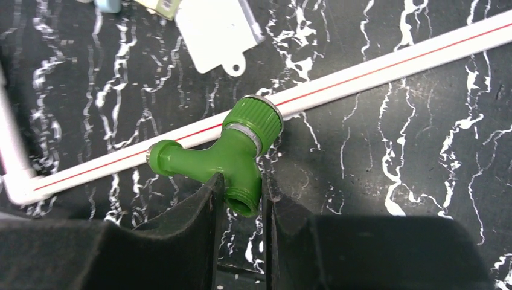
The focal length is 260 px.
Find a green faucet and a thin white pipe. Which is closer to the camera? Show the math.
Green faucet: pixel (253, 121), depth ≈ 17.0 cm
Thin white pipe: pixel (488, 33), depth ≈ 21.9 cm
Depths: 17.0 < 21.9
Closer: green faucet
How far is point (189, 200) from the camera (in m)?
0.100
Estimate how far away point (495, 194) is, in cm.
24.2
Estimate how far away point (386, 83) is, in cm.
25.4
